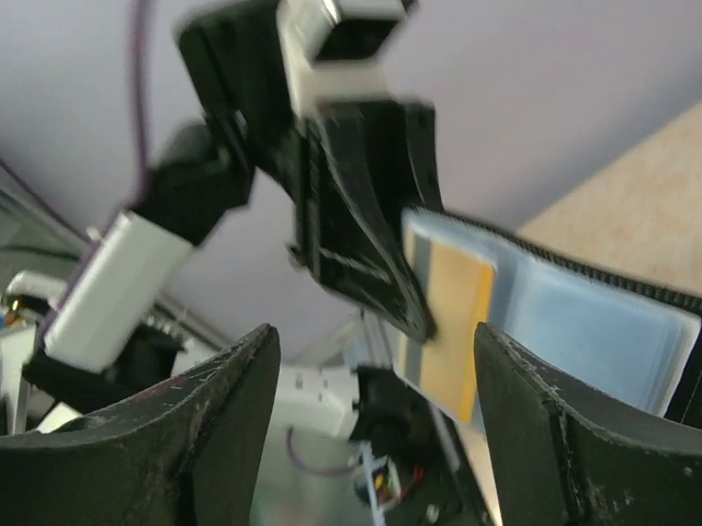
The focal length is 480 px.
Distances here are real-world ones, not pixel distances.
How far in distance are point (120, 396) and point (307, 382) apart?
181 millimetres

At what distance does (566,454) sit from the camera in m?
0.071

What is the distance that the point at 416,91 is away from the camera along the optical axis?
66.3 centimetres

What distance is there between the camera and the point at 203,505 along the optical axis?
8.7cm

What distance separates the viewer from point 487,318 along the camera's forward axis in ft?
0.654

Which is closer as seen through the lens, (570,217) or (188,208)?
(188,208)

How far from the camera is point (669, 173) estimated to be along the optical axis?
2.066ft

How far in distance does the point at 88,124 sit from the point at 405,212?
55.8 centimetres

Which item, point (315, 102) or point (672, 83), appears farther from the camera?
point (672, 83)

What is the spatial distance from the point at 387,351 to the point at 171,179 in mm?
516

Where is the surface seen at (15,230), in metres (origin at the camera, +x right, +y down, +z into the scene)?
(-0.454, -0.044, 0.679)

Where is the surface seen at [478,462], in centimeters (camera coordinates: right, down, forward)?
(15.2, 23.7, 54.9)

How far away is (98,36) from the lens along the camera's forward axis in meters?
0.582

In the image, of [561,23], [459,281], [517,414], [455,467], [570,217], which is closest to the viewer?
[517,414]

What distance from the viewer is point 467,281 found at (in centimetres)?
20.4

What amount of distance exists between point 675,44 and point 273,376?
2.674ft

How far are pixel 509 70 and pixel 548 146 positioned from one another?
0.145 metres

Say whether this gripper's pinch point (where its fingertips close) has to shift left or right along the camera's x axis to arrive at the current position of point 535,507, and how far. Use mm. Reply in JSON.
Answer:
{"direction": "right", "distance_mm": 26}

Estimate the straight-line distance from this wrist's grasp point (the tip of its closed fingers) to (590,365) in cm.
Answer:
8.3

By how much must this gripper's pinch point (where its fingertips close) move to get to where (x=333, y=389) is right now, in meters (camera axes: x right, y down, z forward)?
(-0.026, 0.118, 0.376)

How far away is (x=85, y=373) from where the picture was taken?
0.432 meters

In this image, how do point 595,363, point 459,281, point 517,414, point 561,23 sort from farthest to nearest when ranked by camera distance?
point 561,23 → point 459,281 → point 595,363 → point 517,414

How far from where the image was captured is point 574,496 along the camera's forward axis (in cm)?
6.9

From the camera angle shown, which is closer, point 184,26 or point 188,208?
point 184,26

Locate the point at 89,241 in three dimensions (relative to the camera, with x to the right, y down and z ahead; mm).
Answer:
(-376, -31, 715)

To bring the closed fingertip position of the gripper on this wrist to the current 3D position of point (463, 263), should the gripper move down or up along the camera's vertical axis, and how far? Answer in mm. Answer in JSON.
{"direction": "up", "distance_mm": 21}

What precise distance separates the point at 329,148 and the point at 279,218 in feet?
1.721
